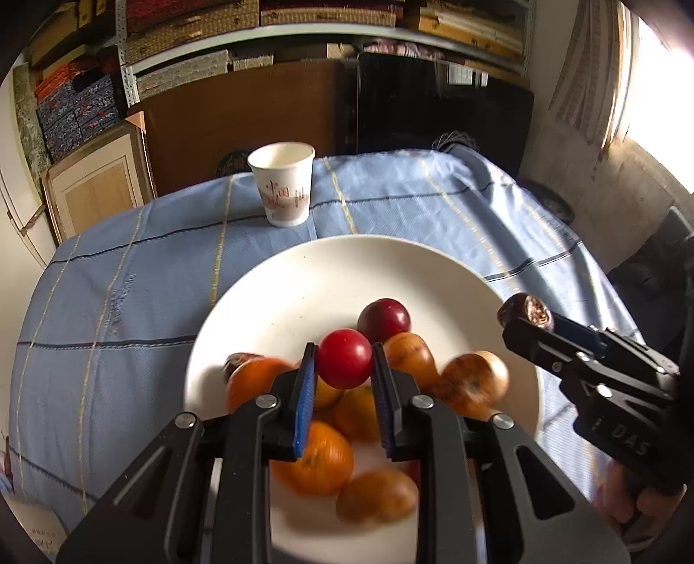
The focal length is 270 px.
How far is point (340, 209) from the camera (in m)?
0.33
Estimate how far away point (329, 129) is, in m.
0.96
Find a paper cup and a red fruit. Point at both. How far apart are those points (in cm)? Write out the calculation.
Paper cup: pixel (284, 188), depth ≈ 26.3 cm
Red fruit: pixel (345, 358), depth ≈ 10.7 cm
Difference across the image ≈ 14.6 cm
Depth difference = 26.3 - 10.7 = 15.6 cm
Straight-line distance = √(difference across the image² + depth difference²) = √(14.6² + 15.6²) = 21.4 cm
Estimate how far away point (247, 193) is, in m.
0.35
